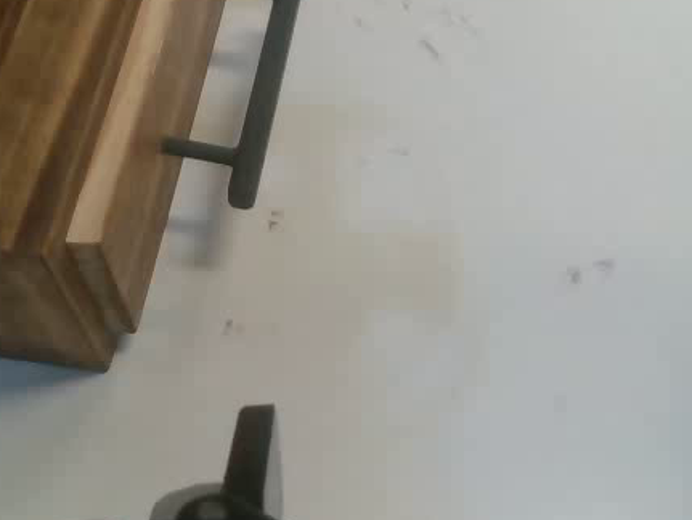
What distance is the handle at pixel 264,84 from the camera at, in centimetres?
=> 54.5 cm.
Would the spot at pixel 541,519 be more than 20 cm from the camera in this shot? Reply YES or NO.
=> YES.
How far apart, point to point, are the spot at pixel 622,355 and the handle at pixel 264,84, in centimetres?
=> 25.2 cm.
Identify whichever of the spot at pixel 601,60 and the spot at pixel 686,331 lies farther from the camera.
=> The spot at pixel 601,60.
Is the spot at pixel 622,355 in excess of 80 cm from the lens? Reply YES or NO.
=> NO.
